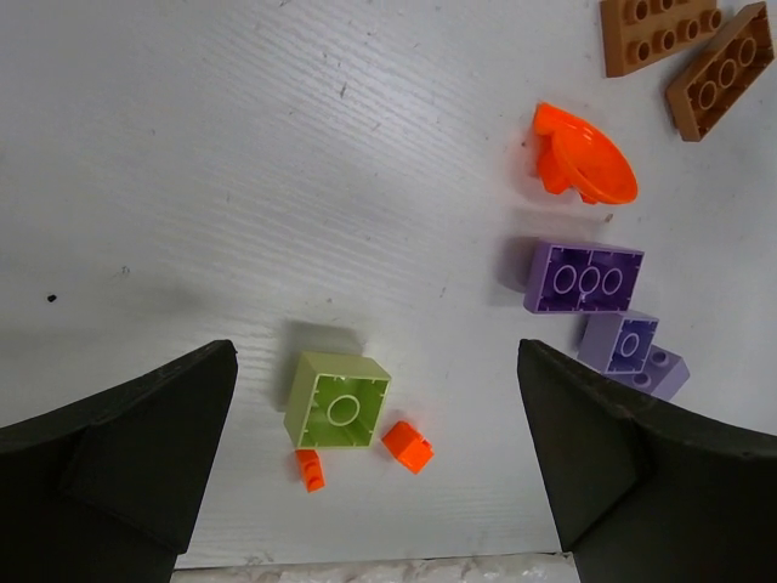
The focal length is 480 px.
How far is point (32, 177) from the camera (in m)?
0.133
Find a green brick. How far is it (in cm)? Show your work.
Position in the image: (338, 389)
Opposite edges: (326, 447), (348, 355)
Size in pixels = sqrt((348 - 326)**2 + (447 - 355)**2) = 95 px
Physical size ~ 3.6 cm
Distance = focal length * physical size / size in pixels = 480 * 3.6 / 95 = 18.2 cm
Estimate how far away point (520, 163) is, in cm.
20.7
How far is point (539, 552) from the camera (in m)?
0.308
